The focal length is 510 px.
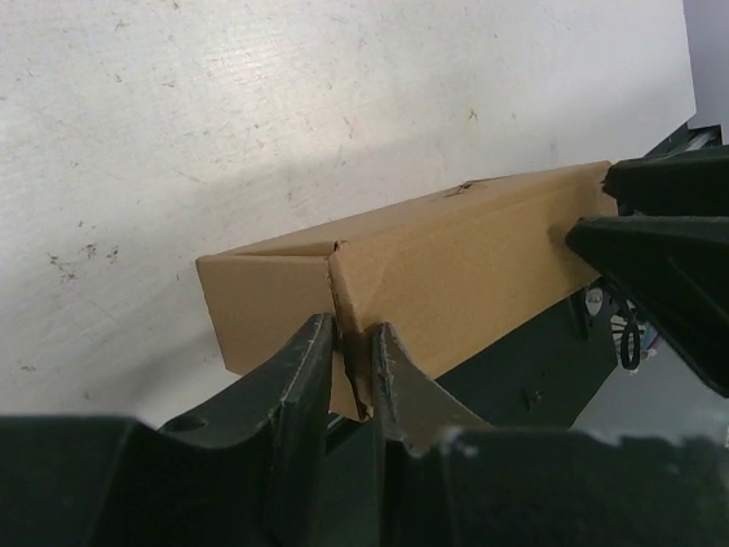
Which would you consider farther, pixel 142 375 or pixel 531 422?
pixel 531 422

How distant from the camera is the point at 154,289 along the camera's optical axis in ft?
0.653

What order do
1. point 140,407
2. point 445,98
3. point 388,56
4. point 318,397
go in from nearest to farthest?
point 318,397 < point 140,407 < point 388,56 < point 445,98

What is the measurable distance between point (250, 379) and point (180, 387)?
0.126m

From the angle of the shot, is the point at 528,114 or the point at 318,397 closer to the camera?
the point at 318,397

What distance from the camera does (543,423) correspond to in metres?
0.388

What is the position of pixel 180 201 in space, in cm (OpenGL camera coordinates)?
(-7.4, 2.9, -20.4)

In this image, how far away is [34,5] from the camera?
0.169m

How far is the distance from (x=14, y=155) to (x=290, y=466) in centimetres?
15.5

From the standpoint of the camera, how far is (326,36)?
247 millimetres

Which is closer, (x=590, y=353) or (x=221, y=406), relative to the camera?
(x=221, y=406)

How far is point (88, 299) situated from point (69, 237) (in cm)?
2.3

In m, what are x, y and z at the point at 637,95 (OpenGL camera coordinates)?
(0.265, 0.173, -0.487)

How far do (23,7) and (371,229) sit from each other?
13.8 cm

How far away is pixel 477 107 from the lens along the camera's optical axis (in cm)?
32.5

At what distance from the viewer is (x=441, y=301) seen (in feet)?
0.547

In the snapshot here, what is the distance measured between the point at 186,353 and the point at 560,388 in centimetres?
30.7

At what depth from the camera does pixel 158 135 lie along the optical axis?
0.198 m

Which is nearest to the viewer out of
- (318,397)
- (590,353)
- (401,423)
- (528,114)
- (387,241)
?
(401,423)

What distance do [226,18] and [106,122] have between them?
0.229 ft

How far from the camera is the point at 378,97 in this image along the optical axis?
0.886 feet

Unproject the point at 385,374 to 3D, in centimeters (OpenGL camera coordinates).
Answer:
(0.4, -2.0, -9.9)

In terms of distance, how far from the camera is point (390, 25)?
0.274 m
